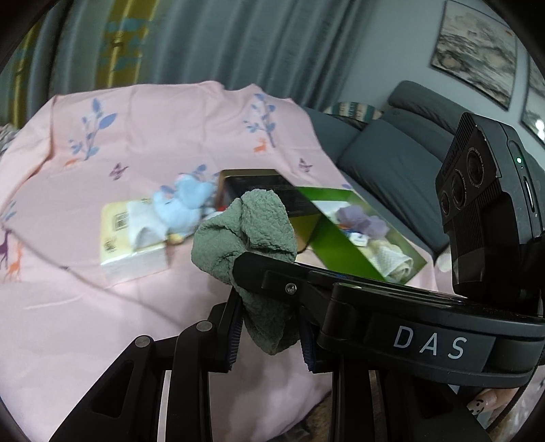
Prompt: How far back is the surface at (435, 145) relative to the surface at (266, 179), as seen by the camera?
Response: The depth gap between the surface at (266, 179) and the farther surface at (435, 145) is 0.339 meters.

Prompt: How far does the surface at (161, 216) lie from the point of view of this shot?
Response: The camera sees the surface at (161, 216) at a depth of 0.260 meters.

Prompt: How far is the surface at (112, 241) from where the picture was taken?
Response: The distance from the camera to the surface at (112, 241) is 0.207 meters.

Prompt: Along the viewing direction, how far away is the surface at (321, 192)?
Response: From the viewpoint of this photo, the surface at (321, 192) is 0.446 meters away.

Prompt: Quick one: depth of the surface at (286, 167)?
Response: The distance from the camera to the surface at (286, 167) comes out to 0.632 meters.

